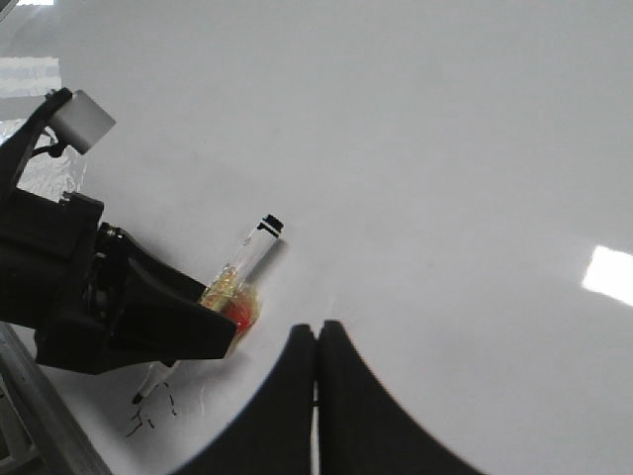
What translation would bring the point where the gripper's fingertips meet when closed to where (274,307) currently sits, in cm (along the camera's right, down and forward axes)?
(-2.9, 1.8, 18.1)

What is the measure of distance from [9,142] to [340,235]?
18.0cm

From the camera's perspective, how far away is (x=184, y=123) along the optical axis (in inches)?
16.61

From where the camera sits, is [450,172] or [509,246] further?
[450,172]

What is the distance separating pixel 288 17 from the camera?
421 mm

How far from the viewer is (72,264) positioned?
228 millimetres

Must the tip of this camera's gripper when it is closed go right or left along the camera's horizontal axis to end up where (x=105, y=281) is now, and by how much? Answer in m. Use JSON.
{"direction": "left", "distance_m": 0.103}

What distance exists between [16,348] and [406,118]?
1.111 ft

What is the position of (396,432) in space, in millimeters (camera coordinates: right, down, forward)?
(11, 29, 70)

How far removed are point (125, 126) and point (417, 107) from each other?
0.287 metres

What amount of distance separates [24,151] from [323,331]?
0.202 metres

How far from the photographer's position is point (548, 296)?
0.232m

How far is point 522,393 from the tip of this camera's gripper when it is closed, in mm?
143

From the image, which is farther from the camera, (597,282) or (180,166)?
(180,166)

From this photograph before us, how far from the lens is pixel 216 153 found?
386mm

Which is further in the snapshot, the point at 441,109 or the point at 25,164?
the point at 441,109

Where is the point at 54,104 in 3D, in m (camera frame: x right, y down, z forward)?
(-0.128, -0.059, 0.236)

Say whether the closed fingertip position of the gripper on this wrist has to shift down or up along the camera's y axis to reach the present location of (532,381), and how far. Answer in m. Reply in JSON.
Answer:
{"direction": "down", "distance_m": 0.038}

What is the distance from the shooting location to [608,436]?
20.0 cm

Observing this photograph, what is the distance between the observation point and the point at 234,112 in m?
0.398

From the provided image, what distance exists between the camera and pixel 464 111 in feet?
0.977

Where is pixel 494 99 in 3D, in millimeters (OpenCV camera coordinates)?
(104, -77, 293)

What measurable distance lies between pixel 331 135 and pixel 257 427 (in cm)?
28.4

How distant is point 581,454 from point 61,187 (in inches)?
17.94

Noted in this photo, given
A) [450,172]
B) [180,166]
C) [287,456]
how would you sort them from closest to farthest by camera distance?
[287,456], [450,172], [180,166]

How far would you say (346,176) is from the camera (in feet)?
1.040

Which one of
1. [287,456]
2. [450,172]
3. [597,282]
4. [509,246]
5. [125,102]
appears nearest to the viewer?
[287,456]
